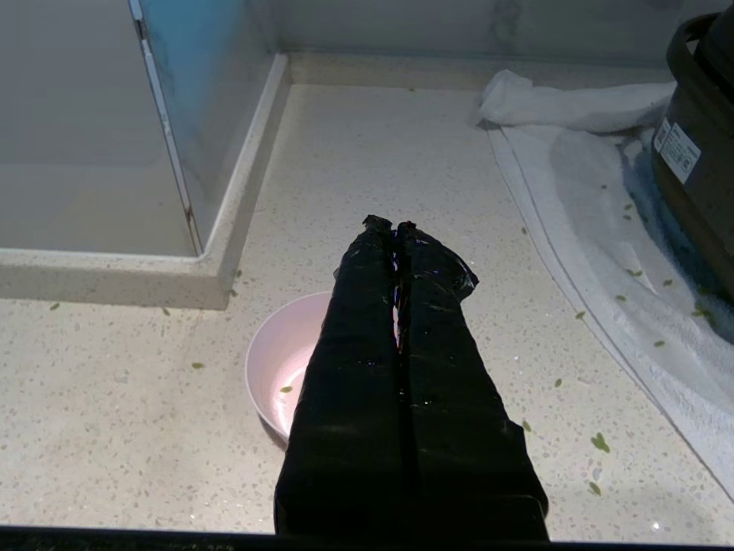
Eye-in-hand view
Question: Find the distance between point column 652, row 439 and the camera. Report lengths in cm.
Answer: 34.2 cm

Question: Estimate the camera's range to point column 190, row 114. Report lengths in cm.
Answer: 33.8 cm

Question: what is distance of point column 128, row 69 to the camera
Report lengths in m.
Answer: 0.275 m

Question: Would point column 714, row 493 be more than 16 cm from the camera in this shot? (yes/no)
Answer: yes

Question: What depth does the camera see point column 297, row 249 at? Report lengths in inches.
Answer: 17.8 in

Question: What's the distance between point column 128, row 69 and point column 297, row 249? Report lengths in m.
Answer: 0.212 m

